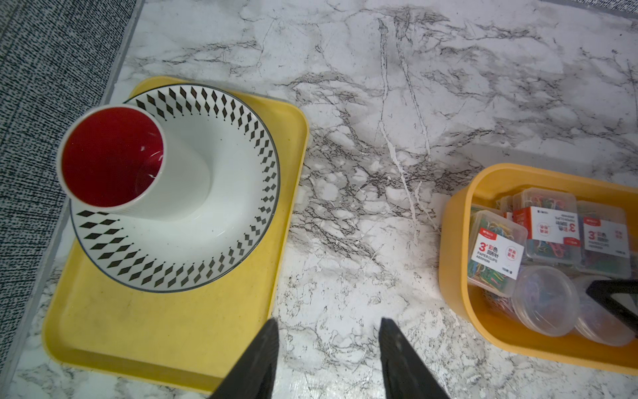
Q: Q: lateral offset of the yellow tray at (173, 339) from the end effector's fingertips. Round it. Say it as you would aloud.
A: left by sixteen centimetres
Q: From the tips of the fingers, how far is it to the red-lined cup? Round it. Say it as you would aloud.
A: twenty-four centimetres
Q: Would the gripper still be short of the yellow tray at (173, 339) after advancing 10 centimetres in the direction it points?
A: no
